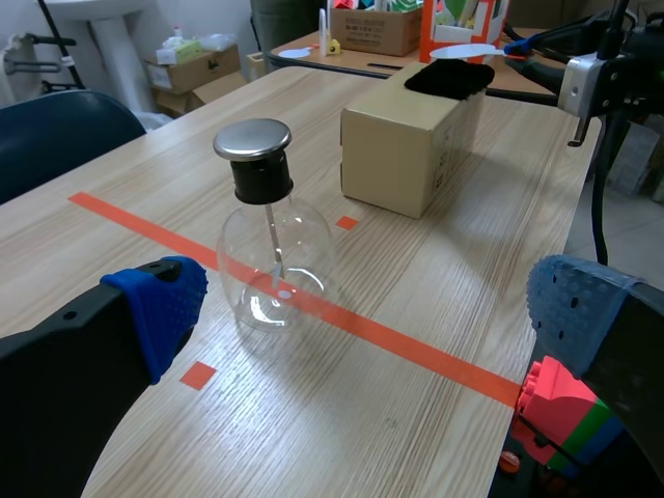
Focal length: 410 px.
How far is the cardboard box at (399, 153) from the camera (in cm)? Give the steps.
True size ≈ 12.4 cm
Endpoints: (382, 207), (419, 93)
Apparent size = √((419 − 382)² + (207 − 93)²) = 120 px
Depth = focal length × true size / apparent size = 410 × 12.4 / 120 = 42.4 cm
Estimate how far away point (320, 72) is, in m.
0.815
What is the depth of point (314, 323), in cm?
33.9
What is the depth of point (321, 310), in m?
0.339
